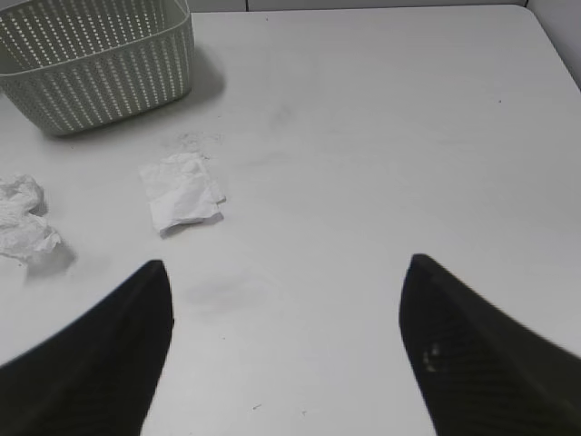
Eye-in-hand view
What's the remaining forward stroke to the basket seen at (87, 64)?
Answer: The basket is 0.346 m ahead.
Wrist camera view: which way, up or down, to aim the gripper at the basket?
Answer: Move up in the image.
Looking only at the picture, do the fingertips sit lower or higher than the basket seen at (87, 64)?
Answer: The fingertips are lower in the picture.
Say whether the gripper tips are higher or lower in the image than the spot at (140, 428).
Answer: In the image, the gripper tips appear higher than the spot at (140, 428).
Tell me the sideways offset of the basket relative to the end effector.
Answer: 0.183 m to the left, more or less.
